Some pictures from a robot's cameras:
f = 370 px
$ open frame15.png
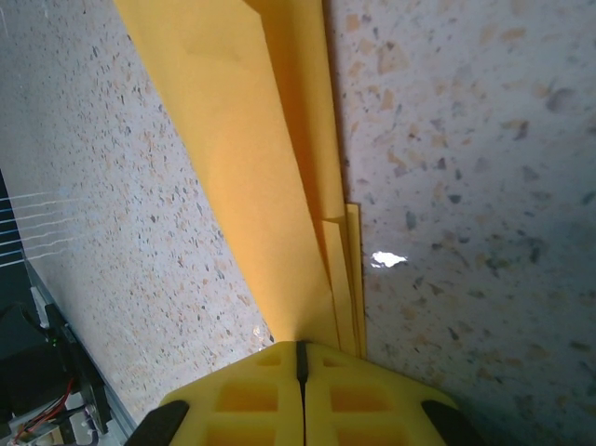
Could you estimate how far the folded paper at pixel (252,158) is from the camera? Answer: 3.2 in
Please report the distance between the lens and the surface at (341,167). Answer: 2.8 in
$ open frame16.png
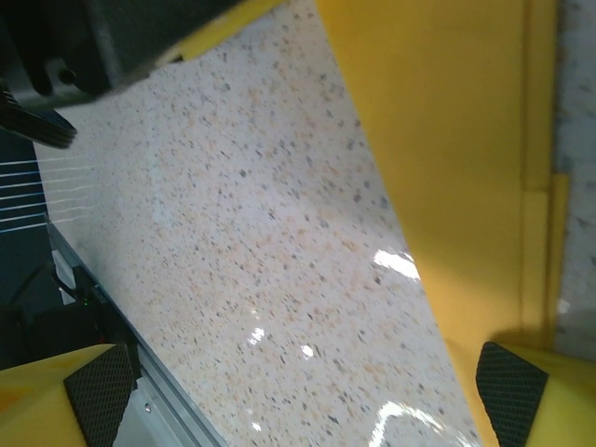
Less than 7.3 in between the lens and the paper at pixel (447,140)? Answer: yes
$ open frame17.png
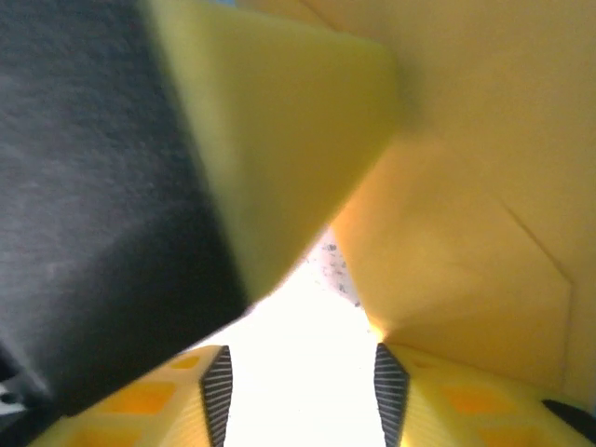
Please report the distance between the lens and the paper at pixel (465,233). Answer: 2.7 in
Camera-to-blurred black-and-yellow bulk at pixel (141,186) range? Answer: 1.5 in
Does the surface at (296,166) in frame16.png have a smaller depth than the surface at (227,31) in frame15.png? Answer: no
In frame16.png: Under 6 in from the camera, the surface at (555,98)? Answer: yes
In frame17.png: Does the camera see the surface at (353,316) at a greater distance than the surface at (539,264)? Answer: yes
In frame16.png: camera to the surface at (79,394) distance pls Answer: 2.9 in
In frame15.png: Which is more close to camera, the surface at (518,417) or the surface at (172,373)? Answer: the surface at (518,417)
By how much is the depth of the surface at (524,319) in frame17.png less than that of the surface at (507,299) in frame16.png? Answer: 0.9 in
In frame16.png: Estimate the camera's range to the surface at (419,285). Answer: 4.2 in
